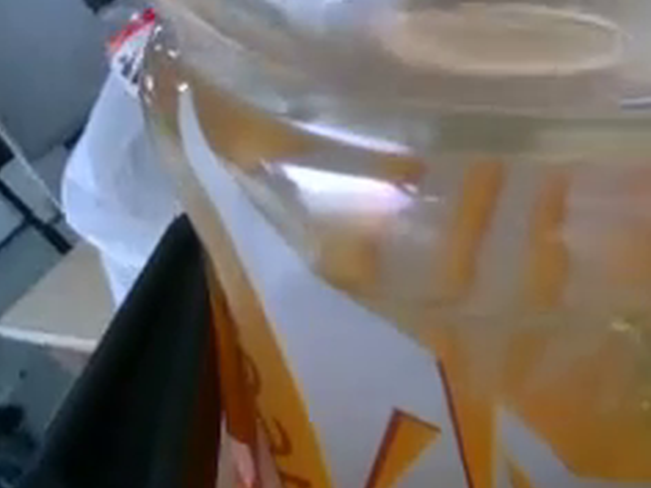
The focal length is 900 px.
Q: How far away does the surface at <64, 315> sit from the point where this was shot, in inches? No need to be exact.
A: 36 in
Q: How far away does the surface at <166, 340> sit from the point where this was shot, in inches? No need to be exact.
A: 4 in
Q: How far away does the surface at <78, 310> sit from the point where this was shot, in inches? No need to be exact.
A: 36 in
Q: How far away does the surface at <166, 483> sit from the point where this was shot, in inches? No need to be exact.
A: 3 in
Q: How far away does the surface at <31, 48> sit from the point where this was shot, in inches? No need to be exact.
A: 47 in
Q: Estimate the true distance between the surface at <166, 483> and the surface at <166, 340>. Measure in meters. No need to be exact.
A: 0.02 m
